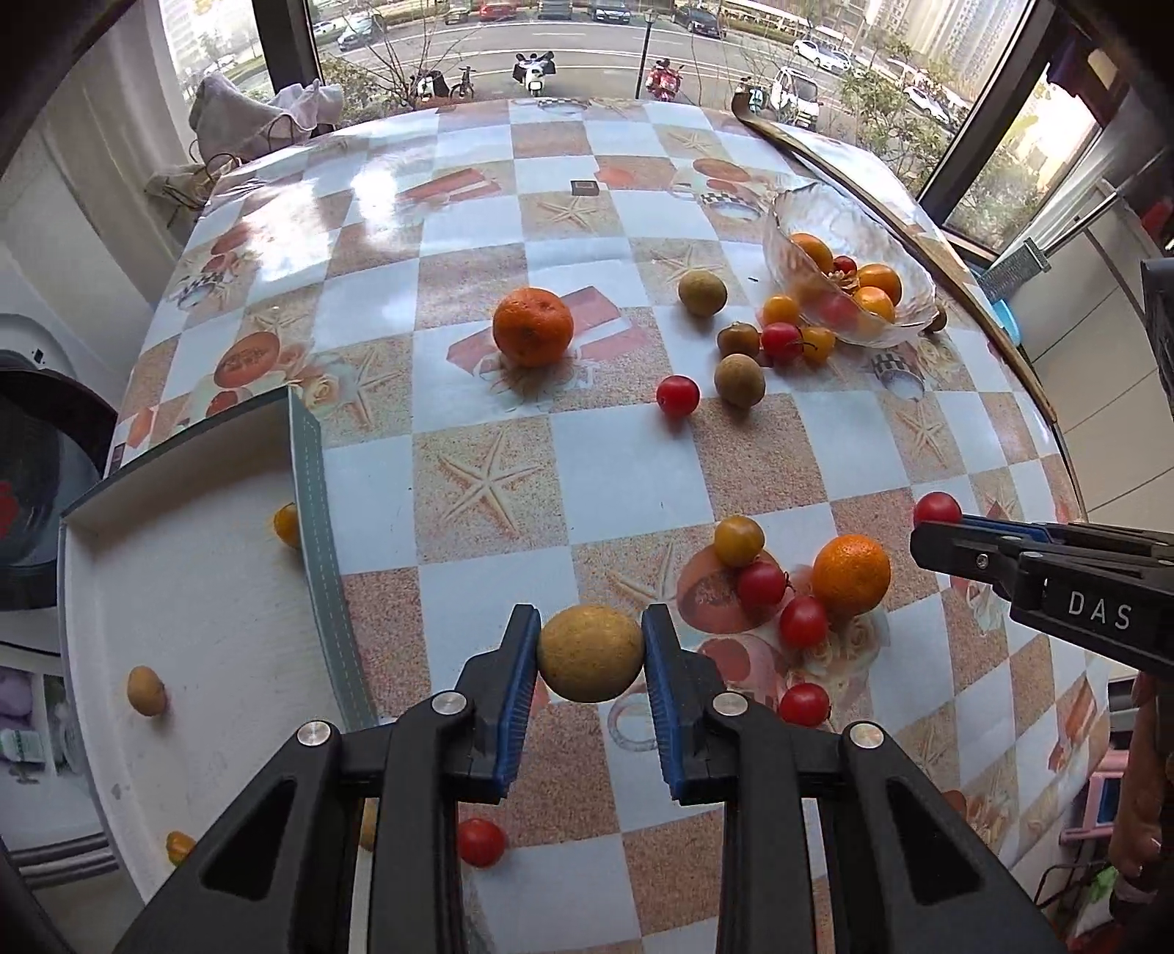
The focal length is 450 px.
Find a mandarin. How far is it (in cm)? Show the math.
Location: (533, 326)
Edges: (491, 328), (574, 328)
Size in pixels = 574 - 491 = 83 px
Physical size ~ 3.8 cm
Distance from the camera = focal length * physical size / size in pixels = 450 * 3.8 / 83 = 20.6 cm
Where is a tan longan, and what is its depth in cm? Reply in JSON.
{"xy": [591, 654], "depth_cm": 10.2}
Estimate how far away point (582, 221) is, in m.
0.26
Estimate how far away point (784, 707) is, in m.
0.16
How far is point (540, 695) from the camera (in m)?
0.17
